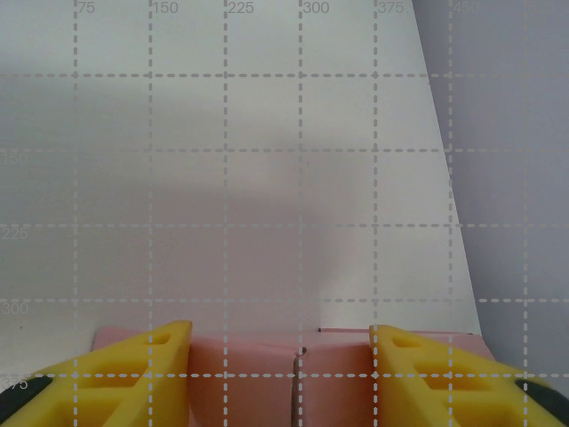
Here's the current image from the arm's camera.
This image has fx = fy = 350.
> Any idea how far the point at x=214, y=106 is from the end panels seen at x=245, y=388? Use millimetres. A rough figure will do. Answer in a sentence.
They're about 162 millimeters apart.
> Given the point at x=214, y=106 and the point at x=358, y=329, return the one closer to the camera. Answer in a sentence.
The point at x=214, y=106 is the nearer one.
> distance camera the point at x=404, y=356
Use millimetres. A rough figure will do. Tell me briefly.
Around 73 millimeters.
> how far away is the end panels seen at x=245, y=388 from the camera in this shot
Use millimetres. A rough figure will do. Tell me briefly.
Roughly 77 millimeters.
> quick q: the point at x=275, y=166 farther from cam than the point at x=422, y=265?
Nope
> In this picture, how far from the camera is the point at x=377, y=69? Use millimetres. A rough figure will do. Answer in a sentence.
I'd estimate 391 millimeters.
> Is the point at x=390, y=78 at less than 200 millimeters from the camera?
Nope
